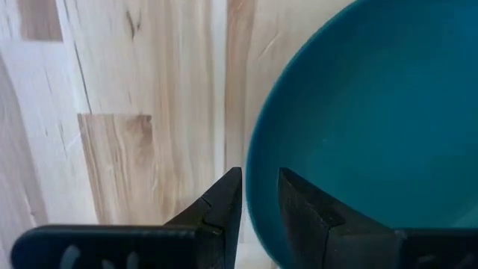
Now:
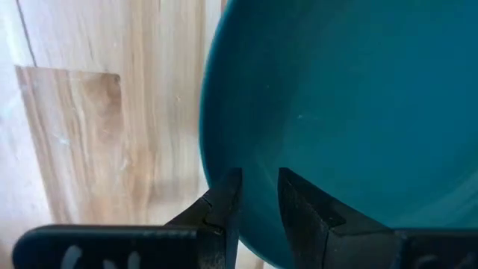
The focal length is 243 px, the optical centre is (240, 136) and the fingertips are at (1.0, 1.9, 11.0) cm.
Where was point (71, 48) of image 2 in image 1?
[116, 98]
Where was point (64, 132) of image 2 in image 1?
[110, 161]
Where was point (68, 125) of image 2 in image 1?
[113, 155]
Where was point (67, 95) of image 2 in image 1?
[112, 132]
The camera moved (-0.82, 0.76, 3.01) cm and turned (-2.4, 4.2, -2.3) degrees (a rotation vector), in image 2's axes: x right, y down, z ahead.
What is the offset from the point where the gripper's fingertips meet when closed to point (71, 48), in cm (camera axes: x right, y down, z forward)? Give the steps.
Same point in image 1: (116, 98)
Lens distortion: small
Corrected for the turn = (116, 98) rotated by (2.4, -4.2, 2.3) degrees = (93, 80)
Shift in y = 80 - 48 = 32 px
Pixels from centre = 80 - 136 = -56 px
Depth = (focal length × move down - pixels from centre × move ahead) / shift = (243 × 0.76 - (-56) × 3.01) / 32 = (184.68 - (-168.56)) / 32 = 353.24 / 32 = 11.0 cm
Right of the camera ≈ -7.8 cm
Down from the camera ≈ -4.1 cm
Offset = (right, down, depth) - fingertips = (-7.8, -4.1, 11.0) - (1.0, 1.9, 11.0) = (-8.8, -6.0, 0.0) cm
Between the fingers? no
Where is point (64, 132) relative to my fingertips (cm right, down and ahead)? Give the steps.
Same point in image 1: (110, 161)
Lens distortion: small
Corrected for the turn = (110, 161) rotated by (2.4, -4.2, 2.3) degrees = (86, 146)
Shift in x = 86 - 64 = 22 px
Pixels from centre = 86 - 240 = -154 px
Depth = (focal length × move right - pixels from centre × move ahead) / shift = (243 × (-0.82) - (-154) × 3.01) / 22 = (-199.26 - (-463.54)) / 22 = 264.28 / 22 = 12.0 cm
Right of the camera = (x - centre x) × depth / focal length = (64 - 240) × 12.0 / 243 = -8.7 cm
Down from the camera = (y - centre y) × depth / focal length = (132 - 136) × 12.0 / 243 = -0.2 cm
Offset = (right, down, depth) - fingertips = (-8.7, -0.2, 12.0) - (1.0, 1.9, 11.0) = (-9.7, -2.1, 1.0) cm
Between the fingers? no
